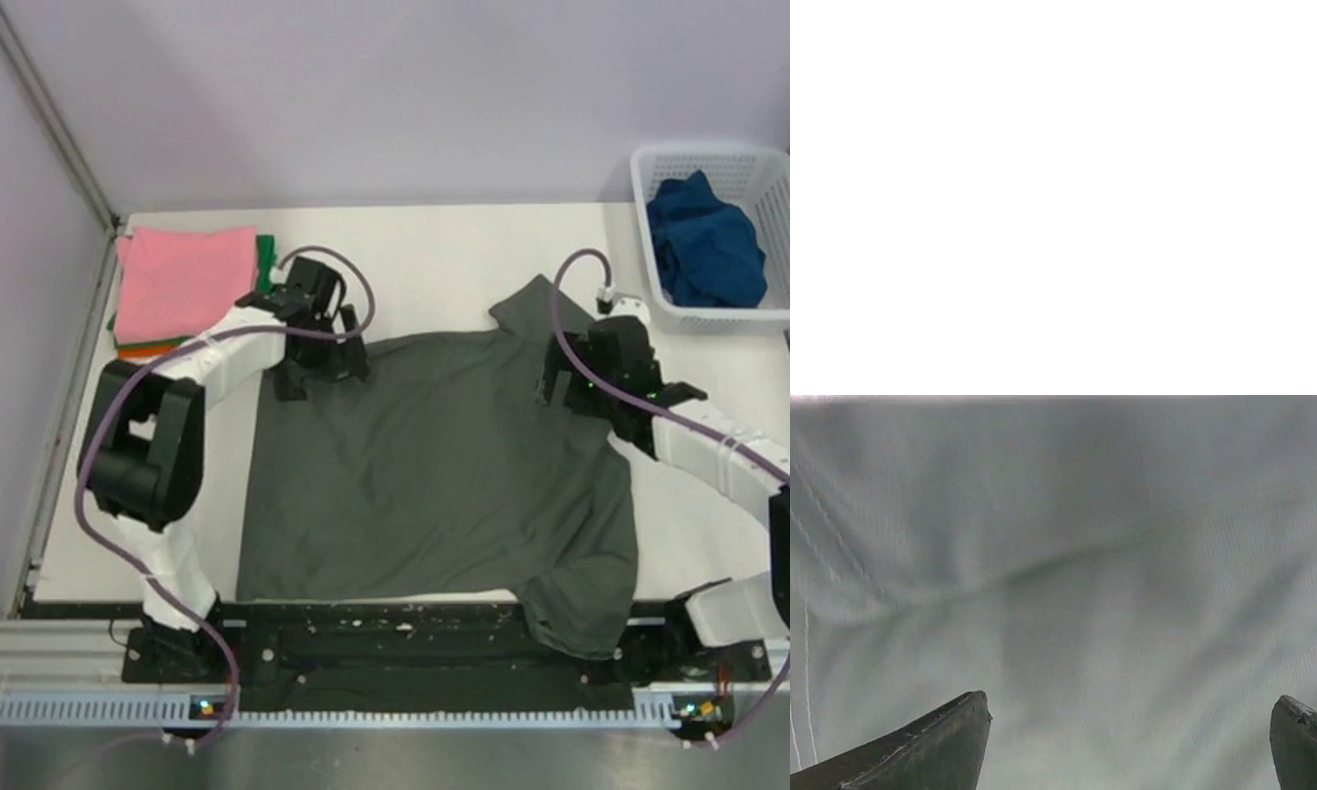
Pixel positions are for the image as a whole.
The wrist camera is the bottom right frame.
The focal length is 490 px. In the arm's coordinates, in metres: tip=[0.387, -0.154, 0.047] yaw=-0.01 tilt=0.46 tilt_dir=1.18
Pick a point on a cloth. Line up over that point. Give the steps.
Cloth: at (1123, 625)
Going straight down, the gripper lands at: (1108, 661)
Gap right in the picture ≈ 0.005 m
Gap up in the picture ≈ 0.014 m
Picture right, in the arm's axes = (cos(yaw), sin(yaw)) = (cos(-0.01), sin(-0.01)) = (1.000, -0.010)
Picture up, in the arm's axes = (-sin(yaw), cos(yaw)) = (0.010, 1.000)
Move = gap right · picture right + gap up · picture up = 0.005 · (1.000, -0.010) + 0.014 · (0.010, 1.000) = (0.005, 0.014) m
Goal = tip + move = (0.387, -0.154) + (0.005, 0.014) = (0.392, -0.140) m
Length of the move = √(0.005² + 0.014²) = 0.015 m
Lined up before the move (within 0.02 m)? 0.015 < 0.02, so yes
